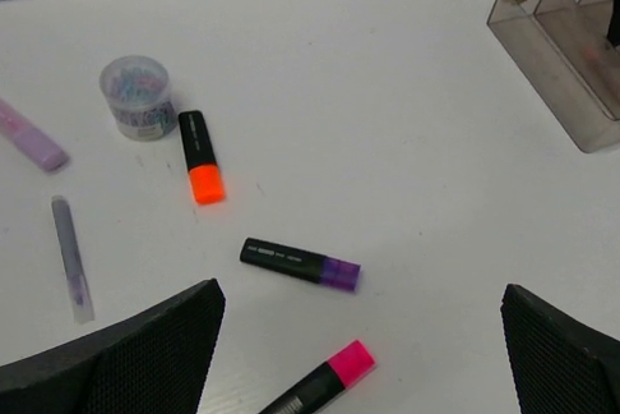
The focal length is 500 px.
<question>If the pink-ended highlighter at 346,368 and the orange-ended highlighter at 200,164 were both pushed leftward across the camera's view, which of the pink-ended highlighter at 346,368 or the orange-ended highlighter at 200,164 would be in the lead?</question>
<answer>the orange-ended highlighter</answer>
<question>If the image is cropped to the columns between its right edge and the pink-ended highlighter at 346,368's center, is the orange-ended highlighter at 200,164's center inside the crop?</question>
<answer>no</answer>
